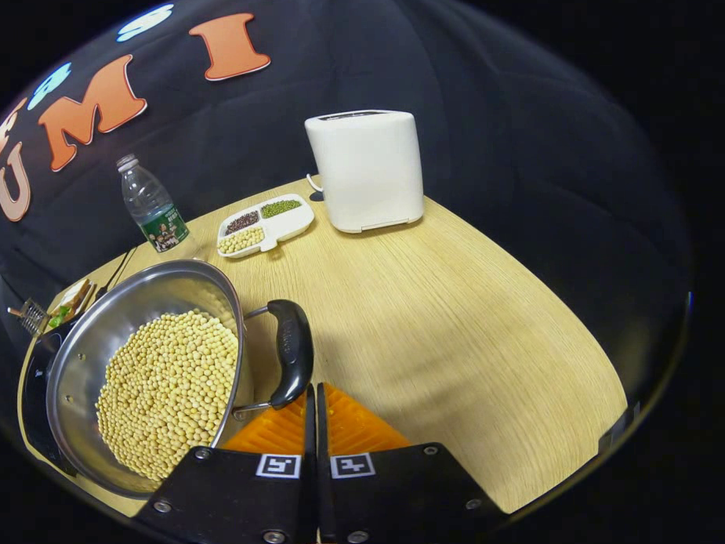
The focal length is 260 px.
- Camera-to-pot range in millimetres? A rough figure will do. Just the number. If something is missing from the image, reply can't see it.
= 181
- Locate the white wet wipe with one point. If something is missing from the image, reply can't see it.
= can't see it
